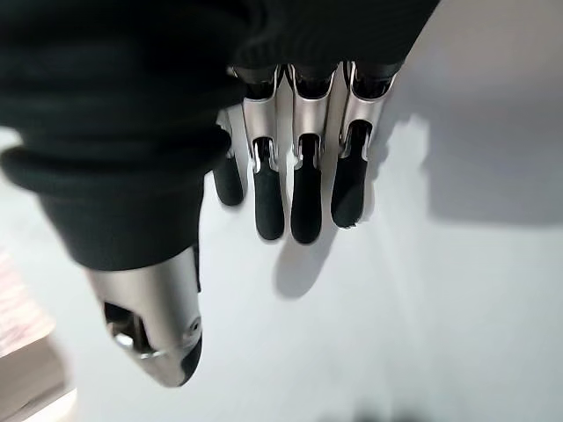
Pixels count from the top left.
Operator: The point at column 371, row 95 or the point at column 282, row 57: which one is nearer the camera?
A. the point at column 282, row 57
B. the point at column 371, row 95
Robot: A.
Operator: Please report the distance between the lens and the point at column 345, row 186.
A. 5.1 inches
B. 8.8 inches
Robot: A.
Operator: Estimate the distance that separates the point at column 159, row 190 and the point at column 345, row 186.
A. 6.0 inches
B. 3.7 inches
C. 2.3 inches
D. 9.7 inches
Robot: B.
Operator: What's the range from the camera to the point at column 384, row 88?
A. 4.3 inches
B. 7.5 inches
C. 2.5 inches
Robot: A.
Operator: I need to know which of the point at column 159, row 190 and the point at column 266, row 127 is farther from the camera.
A. the point at column 266, row 127
B. the point at column 159, row 190
Robot: A.
Operator: What's the range from the camera to the point at column 121, row 270?
A. 2.6 inches
B. 7.4 inches
C. 4.4 inches
Robot: A.
Operator: Now find how far the point at column 384, row 88 is from the point at column 266, row 127.
A. 2.0 inches
B. 1.2 inches
Robot: A.
